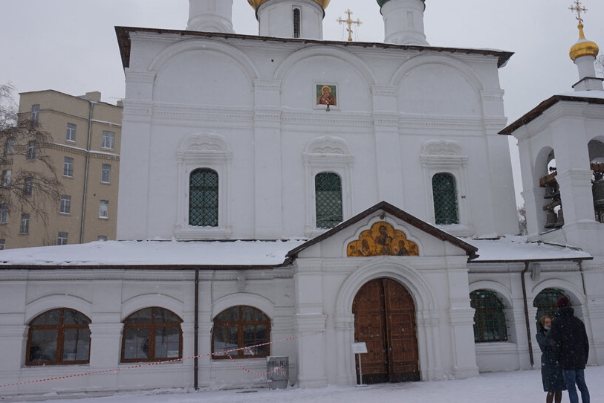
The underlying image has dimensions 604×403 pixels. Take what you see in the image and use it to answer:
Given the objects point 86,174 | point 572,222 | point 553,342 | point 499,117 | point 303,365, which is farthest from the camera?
point 86,174

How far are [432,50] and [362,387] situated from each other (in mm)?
10226

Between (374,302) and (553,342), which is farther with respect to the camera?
(374,302)

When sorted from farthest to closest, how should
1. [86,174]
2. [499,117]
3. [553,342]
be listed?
1. [86,174]
2. [499,117]
3. [553,342]

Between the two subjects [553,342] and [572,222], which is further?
[572,222]

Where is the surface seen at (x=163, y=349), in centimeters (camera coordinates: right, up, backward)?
(-294, -313, -1327)

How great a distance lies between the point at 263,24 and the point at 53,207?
63.4ft

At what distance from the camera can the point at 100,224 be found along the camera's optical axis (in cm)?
3549

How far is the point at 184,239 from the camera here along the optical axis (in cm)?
1533

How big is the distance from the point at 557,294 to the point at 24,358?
39.0 feet

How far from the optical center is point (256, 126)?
16206 millimetres

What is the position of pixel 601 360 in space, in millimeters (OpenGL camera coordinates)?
(6920, -3667, -13829)

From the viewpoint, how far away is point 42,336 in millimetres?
13082

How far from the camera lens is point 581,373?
679 cm

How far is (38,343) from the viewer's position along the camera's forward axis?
513 inches

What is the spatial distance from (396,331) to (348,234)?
7.20 feet

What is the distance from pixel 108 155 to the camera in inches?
1424

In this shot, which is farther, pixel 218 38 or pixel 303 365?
pixel 218 38

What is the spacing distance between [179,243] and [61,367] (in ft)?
12.1

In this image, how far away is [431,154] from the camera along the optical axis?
16764 mm

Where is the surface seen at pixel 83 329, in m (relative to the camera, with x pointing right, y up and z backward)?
(-4.56, -2.66, -13.16)

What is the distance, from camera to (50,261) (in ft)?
42.3

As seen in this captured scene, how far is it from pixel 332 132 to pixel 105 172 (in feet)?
76.6
